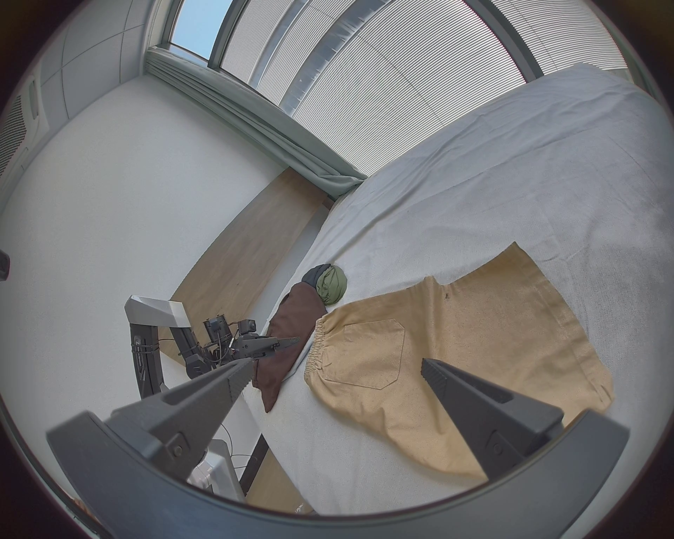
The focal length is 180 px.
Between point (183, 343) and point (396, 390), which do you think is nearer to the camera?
point (396, 390)

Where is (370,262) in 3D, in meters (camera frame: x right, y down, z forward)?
(0.098, -0.021, 0.510)

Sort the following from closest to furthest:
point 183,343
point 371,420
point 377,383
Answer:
point 371,420 → point 377,383 → point 183,343

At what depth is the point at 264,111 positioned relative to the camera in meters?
0.944

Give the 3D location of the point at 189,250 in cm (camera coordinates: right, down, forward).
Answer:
(-80.1, -10.8, 82.3)

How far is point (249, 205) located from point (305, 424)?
1.162 m

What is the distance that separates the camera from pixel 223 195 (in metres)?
1.003

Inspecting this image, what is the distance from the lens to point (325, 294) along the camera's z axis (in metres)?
0.561

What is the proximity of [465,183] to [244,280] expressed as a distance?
3.427 feet

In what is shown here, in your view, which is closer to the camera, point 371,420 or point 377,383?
point 371,420

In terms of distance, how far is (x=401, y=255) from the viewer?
0.423 m

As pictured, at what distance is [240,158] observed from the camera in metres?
1.114

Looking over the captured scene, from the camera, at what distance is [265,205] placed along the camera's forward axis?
1.120 m

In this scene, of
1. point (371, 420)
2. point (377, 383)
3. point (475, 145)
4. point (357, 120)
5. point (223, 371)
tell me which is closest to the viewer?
point (223, 371)

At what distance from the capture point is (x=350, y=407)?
23.6cm

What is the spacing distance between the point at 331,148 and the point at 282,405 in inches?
54.67

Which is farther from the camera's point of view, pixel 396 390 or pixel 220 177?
pixel 220 177

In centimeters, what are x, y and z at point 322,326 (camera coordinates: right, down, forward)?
(-3.1, 12.8, 40.5)

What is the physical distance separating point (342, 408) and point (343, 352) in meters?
0.114

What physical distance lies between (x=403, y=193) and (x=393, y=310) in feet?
1.598

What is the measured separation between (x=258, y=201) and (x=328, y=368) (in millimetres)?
1122

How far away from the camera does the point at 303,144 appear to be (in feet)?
3.608

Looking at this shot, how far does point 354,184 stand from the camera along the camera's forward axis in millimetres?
1212
